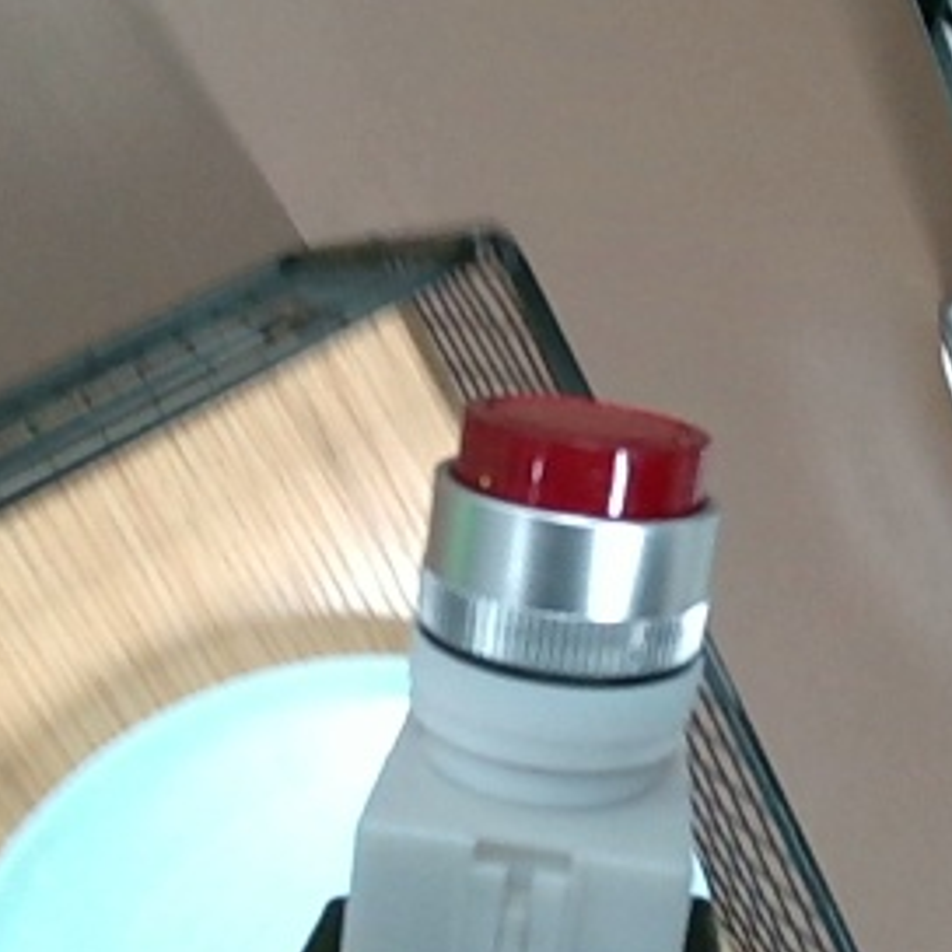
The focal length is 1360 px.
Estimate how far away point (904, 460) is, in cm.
54.7
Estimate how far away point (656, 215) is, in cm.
49.6
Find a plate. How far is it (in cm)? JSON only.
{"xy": [141, 915], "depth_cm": 31.2}
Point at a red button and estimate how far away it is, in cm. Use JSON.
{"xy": [544, 453], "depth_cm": 11.7}
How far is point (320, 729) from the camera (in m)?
0.316
